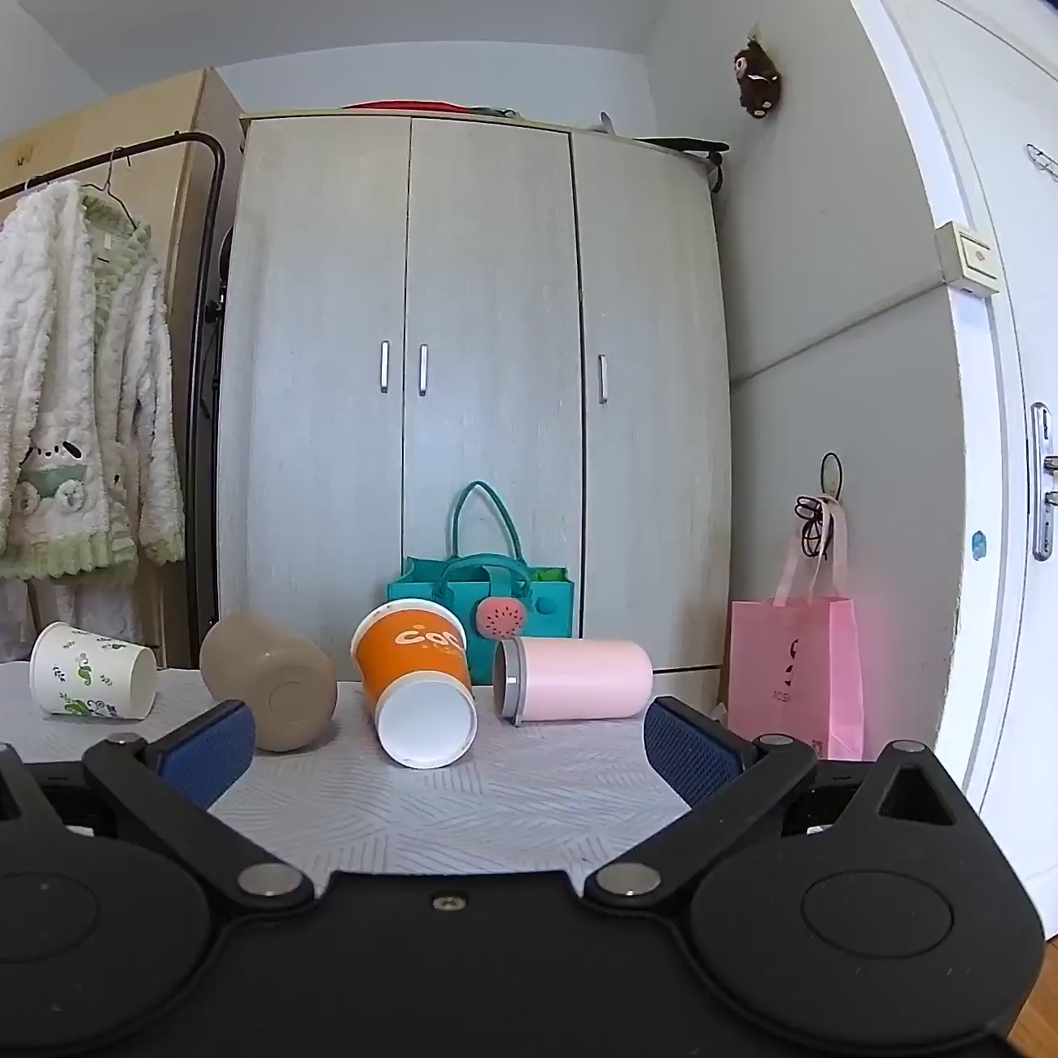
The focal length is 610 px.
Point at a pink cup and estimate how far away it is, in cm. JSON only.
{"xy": [541, 677], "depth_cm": 41.2}
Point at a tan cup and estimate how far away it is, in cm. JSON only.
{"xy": [256, 662], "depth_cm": 34.3}
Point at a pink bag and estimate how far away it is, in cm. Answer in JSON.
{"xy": [794, 652], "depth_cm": 85.6}
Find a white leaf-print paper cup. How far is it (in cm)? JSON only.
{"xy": [80, 674], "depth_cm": 35.3}
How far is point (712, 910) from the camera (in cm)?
4.9
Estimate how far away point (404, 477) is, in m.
1.105
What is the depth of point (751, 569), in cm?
114.5
